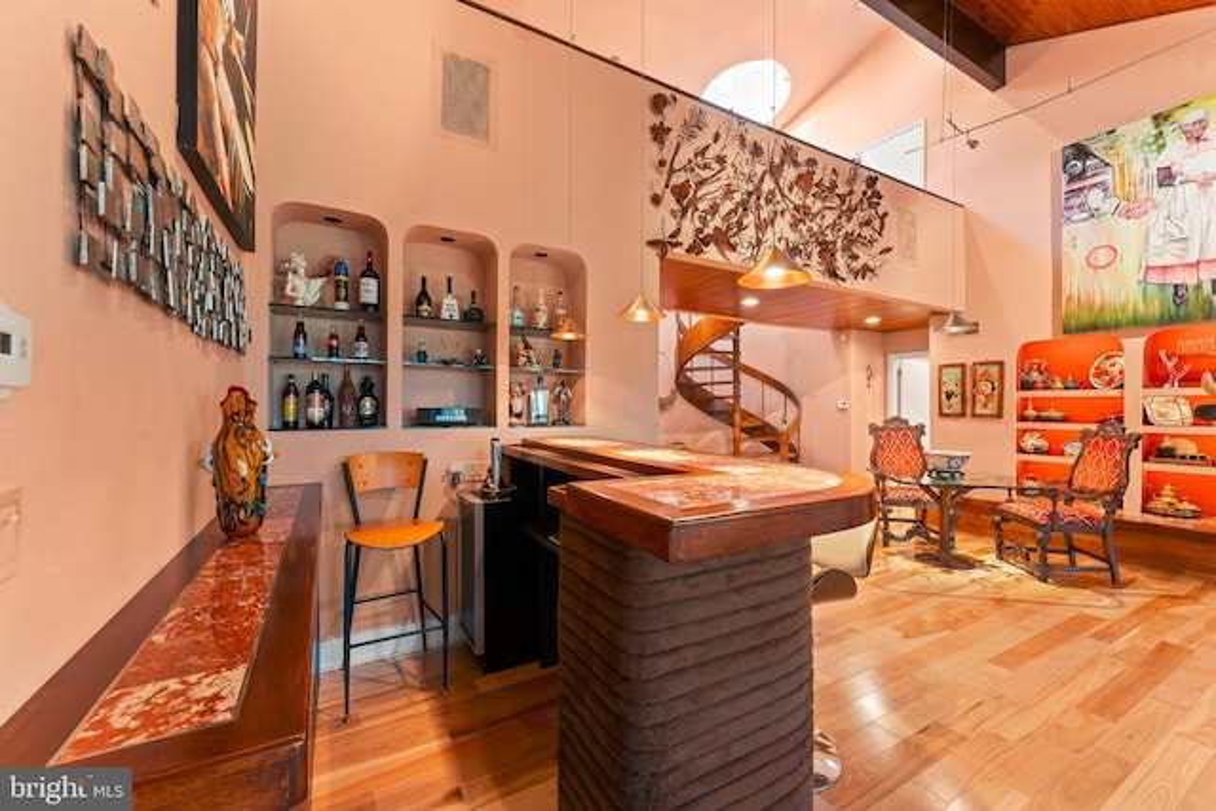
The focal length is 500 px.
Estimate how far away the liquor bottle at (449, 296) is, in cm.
324.9
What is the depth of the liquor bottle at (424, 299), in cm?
320.1
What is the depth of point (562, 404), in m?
3.748
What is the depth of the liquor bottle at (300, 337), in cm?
286.3
